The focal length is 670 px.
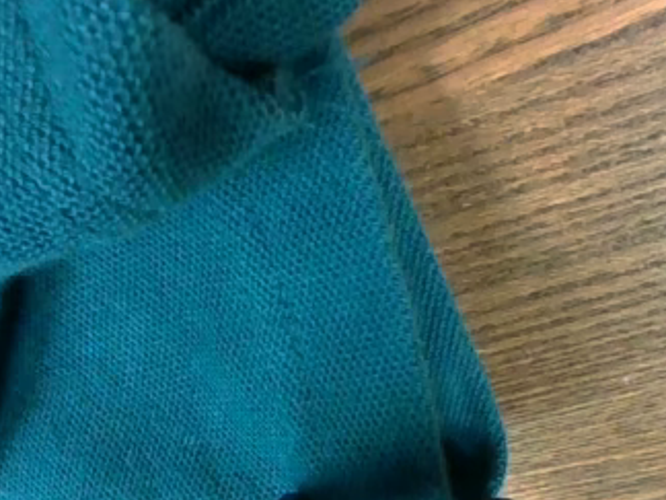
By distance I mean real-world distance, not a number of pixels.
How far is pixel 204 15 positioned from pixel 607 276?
62 mm

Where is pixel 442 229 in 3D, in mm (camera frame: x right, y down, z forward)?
(16, -3, 94)

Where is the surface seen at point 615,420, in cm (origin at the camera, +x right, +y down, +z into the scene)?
(4.5, 2.7, 10.0)

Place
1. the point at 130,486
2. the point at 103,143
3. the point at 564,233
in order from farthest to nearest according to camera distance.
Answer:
the point at 130,486, the point at 564,233, the point at 103,143

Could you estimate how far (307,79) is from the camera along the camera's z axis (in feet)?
0.272

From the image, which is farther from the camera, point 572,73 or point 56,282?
point 56,282

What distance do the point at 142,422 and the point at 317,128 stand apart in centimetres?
5.8

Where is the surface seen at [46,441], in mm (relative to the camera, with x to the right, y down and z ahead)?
(-48, 33, 118)

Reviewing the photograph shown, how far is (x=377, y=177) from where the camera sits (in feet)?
0.289

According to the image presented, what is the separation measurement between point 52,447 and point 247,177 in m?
0.063

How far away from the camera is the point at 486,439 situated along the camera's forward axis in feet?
0.317

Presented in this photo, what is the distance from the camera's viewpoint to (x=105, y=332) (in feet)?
0.353

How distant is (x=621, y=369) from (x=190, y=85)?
73 millimetres

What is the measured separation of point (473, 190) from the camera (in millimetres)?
91

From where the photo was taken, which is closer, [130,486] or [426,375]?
[426,375]

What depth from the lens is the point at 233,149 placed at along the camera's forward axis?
78 millimetres

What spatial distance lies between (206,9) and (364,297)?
0.133 feet

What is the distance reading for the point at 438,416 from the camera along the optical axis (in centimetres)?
9.5

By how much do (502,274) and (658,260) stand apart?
22 mm

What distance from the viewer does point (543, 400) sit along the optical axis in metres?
0.101

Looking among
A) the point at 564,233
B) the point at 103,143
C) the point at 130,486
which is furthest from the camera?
the point at 130,486

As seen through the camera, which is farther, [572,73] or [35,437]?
[35,437]

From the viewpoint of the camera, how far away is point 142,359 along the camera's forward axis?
0.107 metres
